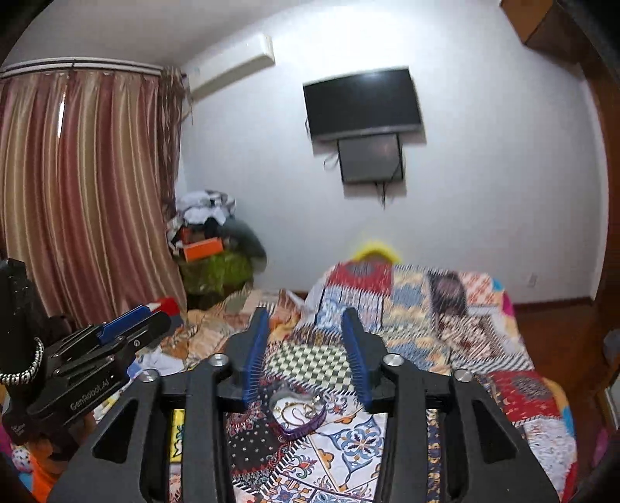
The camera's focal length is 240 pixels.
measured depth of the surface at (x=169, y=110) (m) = 1.68
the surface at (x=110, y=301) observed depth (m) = 1.29
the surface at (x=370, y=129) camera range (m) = 1.28
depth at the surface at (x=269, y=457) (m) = 0.27
